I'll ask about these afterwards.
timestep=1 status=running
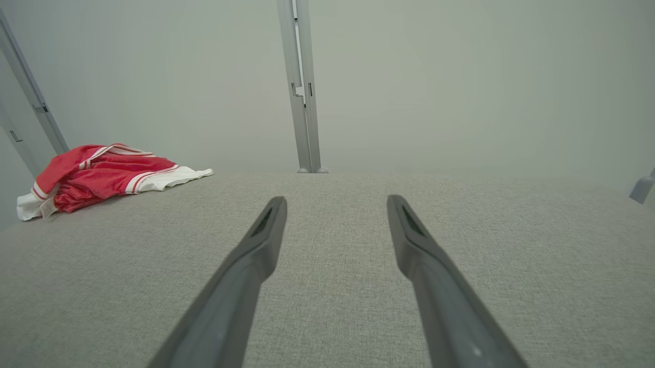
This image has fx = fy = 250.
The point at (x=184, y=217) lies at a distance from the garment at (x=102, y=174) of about twenty-one centimetres.
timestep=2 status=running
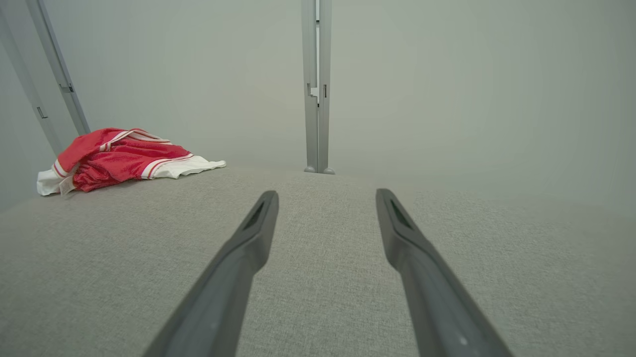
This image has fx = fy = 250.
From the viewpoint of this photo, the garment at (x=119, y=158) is forty-three centimetres away.
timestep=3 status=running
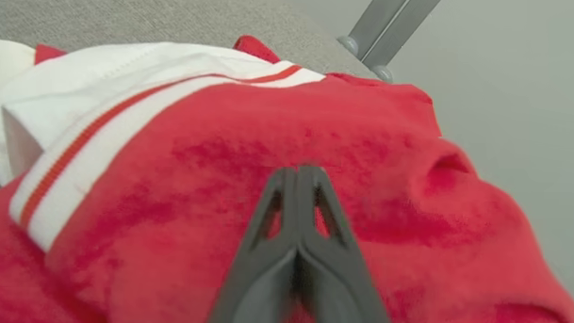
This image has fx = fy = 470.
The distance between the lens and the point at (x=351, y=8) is sixty-five centimetres.
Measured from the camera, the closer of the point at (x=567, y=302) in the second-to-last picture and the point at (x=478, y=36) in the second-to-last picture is the point at (x=567, y=302) in the second-to-last picture.
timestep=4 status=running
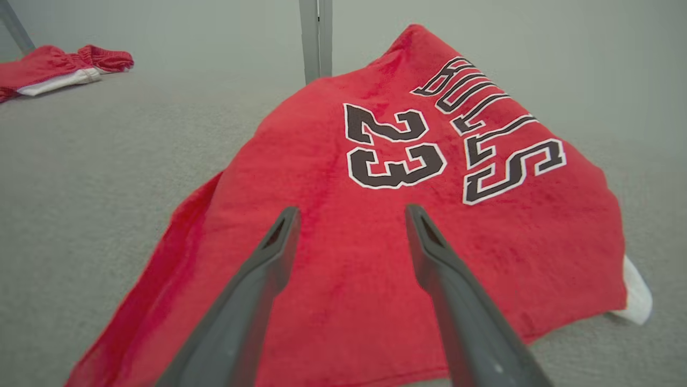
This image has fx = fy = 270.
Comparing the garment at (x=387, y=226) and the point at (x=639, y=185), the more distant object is the point at (x=639, y=185).
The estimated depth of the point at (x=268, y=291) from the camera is eight centimetres.
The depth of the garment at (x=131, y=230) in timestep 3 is ten centimetres.
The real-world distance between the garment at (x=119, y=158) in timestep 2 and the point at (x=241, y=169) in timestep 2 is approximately twenty-one centimetres.
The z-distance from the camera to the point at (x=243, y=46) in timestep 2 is seventy-one centimetres.
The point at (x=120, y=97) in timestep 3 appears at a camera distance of twelve centimetres.
